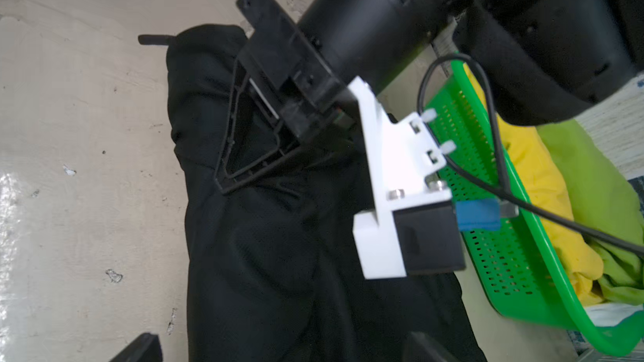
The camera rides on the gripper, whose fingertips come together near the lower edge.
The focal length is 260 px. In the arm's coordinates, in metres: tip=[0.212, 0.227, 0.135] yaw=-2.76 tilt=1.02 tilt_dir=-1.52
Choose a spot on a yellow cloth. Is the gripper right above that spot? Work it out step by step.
Yellow cloth: pixel (541, 178)
Spot straight below the gripper: (221, 348)
Offset right in the picture ≈ 0.327 m
Offset up in the picture ≈ 0.162 m
Picture right, in the arm's axes = (cos(yaw), sin(yaw)) = (cos(-2.76), sin(-2.76)) = (-0.928, -0.372)
Picture up, in the arm's axes = (-sin(yaw), cos(yaw)) = (0.372, -0.928)
Move = offset right · picture right + offset up · picture up = 0.327 · (-0.928, -0.372) + 0.162 · (0.372, -0.928) = (-0.243, -0.272) m
Target = tip + move = (0.212, 0.227) + (-0.243, -0.272) = (-0.031, -0.045) m
Length of the move = √((-0.243)² + (-0.272)²) = 0.365 m
Lined up (within 0.02 m)? 0.365 ≥ 0.02, so no
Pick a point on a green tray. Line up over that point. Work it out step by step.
Green tray: pixel (523, 276)
Spot straight below the gripper: (221, 348)
Offset right in the picture ≈ 0.337 m
Offset up in the picture ≈ 0.069 m
Picture right, in the arm's axes = (cos(yaw), sin(yaw)) = (cos(-2.76), sin(-2.76)) = (-0.928, -0.372)
Picture up, in the arm's axes = (-sin(yaw), cos(yaw)) = (0.372, -0.928)
Move = offset right · picture right + offset up · picture up = 0.337 · (-0.928, -0.372) + 0.069 · (0.372, -0.928) = (-0.287, -0.189) m
Target = tip + move = (0.212, 0.227) + (-0.287, -0.189) = (-0.075, 0.038) m
Length of the move = √((-0.287)² + (-0.189)²) = 0.344 m
Lined up before the move (within 0.02 m)? 0.344 ≥ 0.02, so no
